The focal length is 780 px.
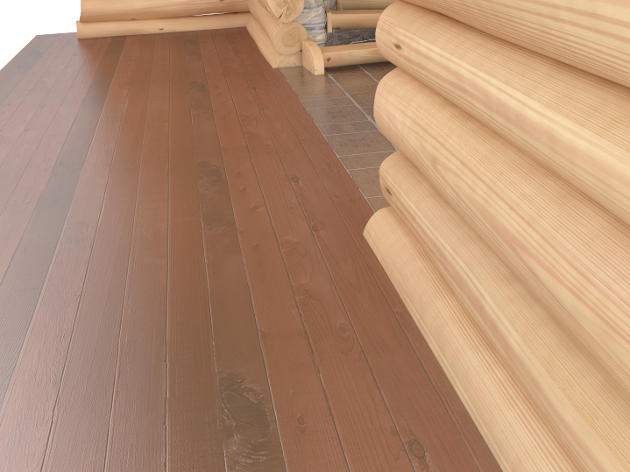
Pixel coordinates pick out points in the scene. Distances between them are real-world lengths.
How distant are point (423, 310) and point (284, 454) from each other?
36.9 inches

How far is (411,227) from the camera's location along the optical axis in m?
3.47

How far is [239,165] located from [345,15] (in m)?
3.62

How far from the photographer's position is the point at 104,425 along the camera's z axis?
8.79 ft

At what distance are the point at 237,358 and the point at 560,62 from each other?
64.0 inches

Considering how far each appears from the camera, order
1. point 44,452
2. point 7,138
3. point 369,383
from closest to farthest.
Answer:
1. point 44,452
2. point 369,383
3. point 7,138

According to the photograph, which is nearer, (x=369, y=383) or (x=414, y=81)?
(x=369, y=383)

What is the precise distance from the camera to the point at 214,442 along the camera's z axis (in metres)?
2.57

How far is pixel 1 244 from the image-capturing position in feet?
13.6

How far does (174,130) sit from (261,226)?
216cm

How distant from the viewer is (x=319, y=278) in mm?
3628

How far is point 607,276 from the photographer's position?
1808 mm

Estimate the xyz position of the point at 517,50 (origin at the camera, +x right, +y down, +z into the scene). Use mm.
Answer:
(621, -570, 2380)

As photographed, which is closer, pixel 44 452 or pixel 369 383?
pixel 44 452

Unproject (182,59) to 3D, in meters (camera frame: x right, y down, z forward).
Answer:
(-1.51, -2.01, 8.80)

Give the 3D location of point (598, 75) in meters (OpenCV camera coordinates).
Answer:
(0.71, -0.40, 1.94)

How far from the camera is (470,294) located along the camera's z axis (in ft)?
9.06

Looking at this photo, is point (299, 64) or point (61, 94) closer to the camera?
point (61, 94)

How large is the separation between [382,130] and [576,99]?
1.83m

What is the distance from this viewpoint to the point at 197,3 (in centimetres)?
1064

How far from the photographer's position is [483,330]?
270 centimetres

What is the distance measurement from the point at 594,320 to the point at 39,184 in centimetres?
409

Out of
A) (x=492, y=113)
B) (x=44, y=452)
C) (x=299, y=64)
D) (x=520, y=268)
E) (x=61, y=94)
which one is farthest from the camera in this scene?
(x=299, y=64)
